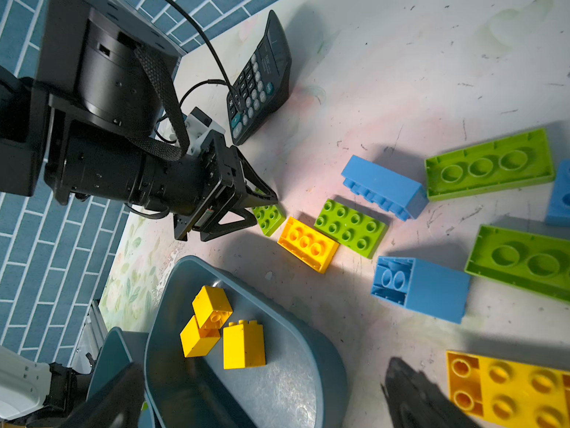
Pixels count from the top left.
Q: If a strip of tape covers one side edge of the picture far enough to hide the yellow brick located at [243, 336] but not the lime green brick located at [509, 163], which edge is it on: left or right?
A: left
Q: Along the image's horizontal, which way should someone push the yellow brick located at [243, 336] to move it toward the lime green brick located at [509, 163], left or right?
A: right
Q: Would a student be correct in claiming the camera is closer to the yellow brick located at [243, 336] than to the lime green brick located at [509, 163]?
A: no
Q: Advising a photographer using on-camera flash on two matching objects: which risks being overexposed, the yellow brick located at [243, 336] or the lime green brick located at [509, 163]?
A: the lime green brick
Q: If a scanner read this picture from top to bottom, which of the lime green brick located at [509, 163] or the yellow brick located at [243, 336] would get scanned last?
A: the yellow brick
